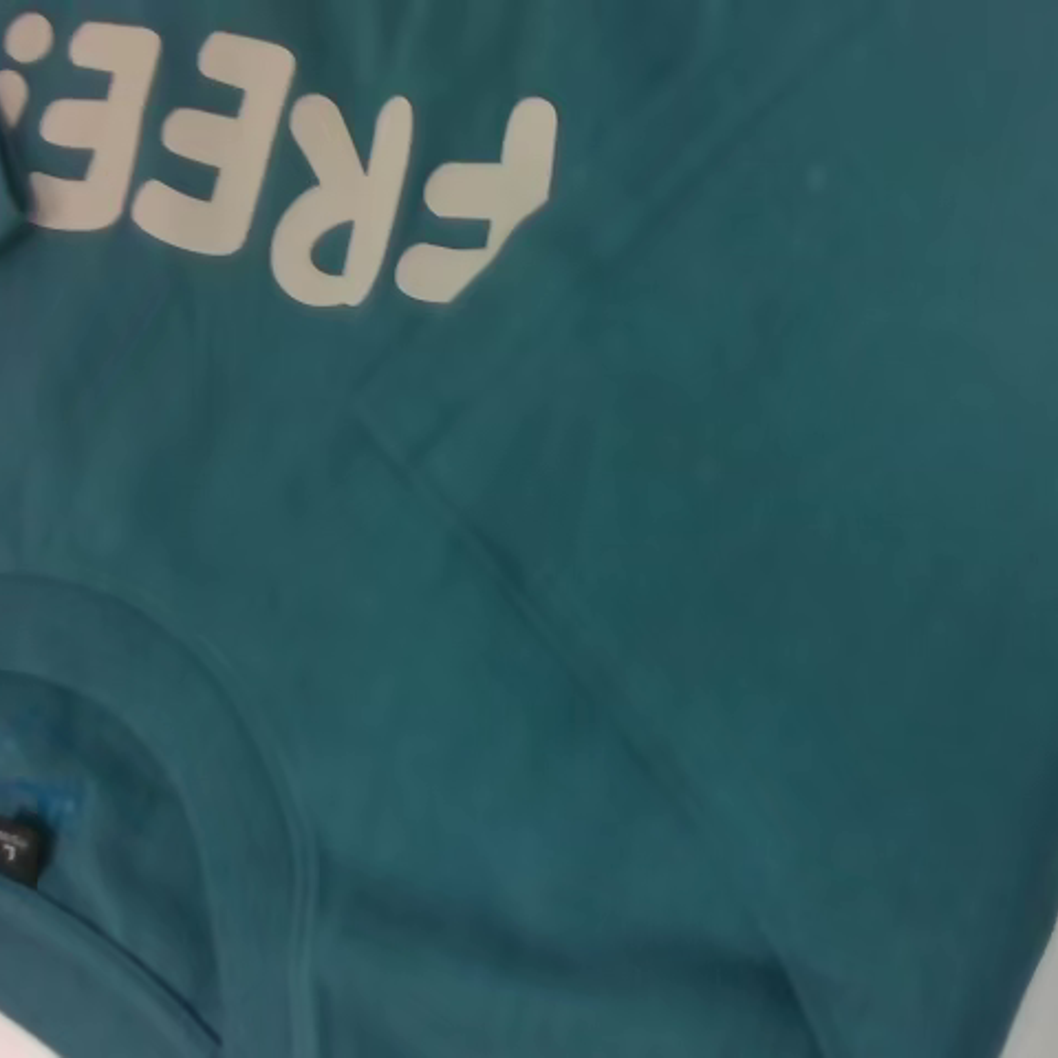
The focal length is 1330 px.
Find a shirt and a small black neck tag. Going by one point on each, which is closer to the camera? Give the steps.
Shirt: at (776, 441), depth ~ 27.4 cm
Small black neck tag: at (12, 847), depth ~ 32.3 cm
Compare the depths: 27.4 < 32.3
Answer: shirt
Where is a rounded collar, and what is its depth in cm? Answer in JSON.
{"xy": [184, 730], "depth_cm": 31.2}
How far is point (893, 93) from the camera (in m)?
0.28
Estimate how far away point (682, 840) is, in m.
0.27
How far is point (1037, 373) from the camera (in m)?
0.26
